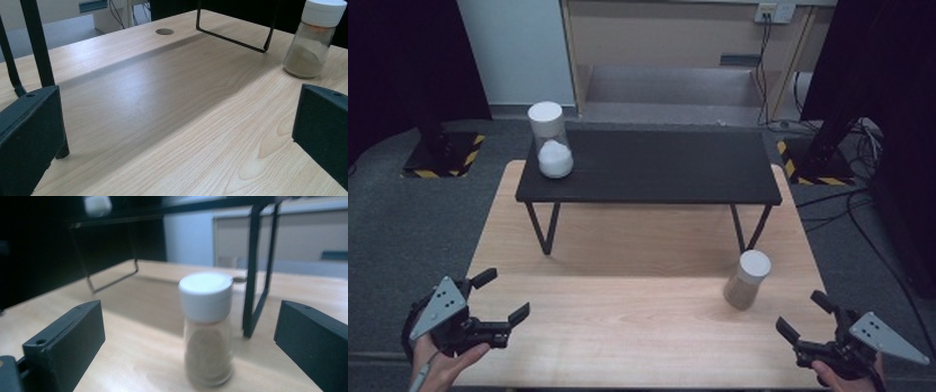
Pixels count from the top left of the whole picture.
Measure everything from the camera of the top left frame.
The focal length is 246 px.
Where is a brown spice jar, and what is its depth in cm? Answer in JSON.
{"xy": [317, 37], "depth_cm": 51.7}
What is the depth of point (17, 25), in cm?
161.2
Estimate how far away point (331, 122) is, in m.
0.080
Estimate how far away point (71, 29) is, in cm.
240.8
